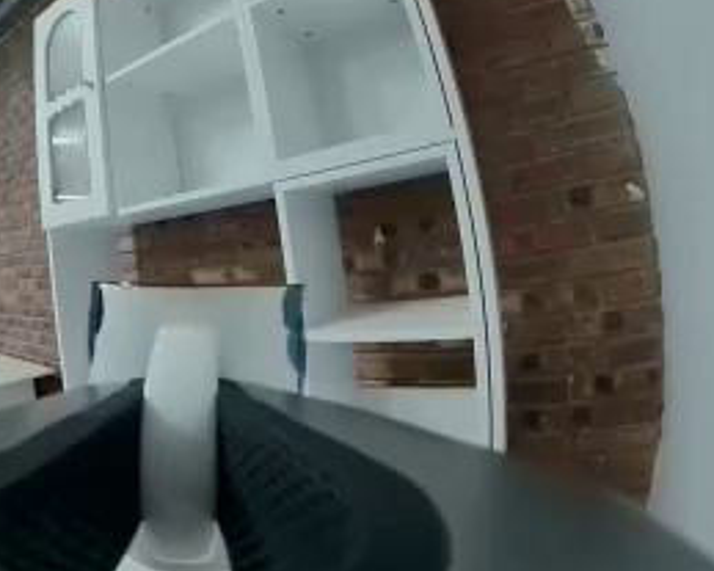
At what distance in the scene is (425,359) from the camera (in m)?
0.972

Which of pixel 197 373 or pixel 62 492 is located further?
pixel 197 373

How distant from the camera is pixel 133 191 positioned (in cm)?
84.7

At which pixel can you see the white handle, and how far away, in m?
(180,442), 0.102 m

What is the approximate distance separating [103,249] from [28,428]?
121.1cm

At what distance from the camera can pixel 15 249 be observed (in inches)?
56.57

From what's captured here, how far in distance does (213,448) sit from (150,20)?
47.70 inches

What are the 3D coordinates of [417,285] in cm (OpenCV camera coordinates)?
(12.8, 0.1, 94.7)

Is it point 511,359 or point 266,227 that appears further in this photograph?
point 266,227

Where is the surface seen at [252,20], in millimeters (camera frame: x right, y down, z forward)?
(-155, -463, 628)

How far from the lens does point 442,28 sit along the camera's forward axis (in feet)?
2.736

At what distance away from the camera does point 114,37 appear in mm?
778

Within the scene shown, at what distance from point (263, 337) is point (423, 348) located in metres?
0.867

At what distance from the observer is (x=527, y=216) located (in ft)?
2.834

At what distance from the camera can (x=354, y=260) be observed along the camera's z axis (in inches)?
38.55

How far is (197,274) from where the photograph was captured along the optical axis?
112.9cm

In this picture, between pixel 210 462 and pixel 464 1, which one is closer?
pixel 210 462

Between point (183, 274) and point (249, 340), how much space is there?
1118 mm
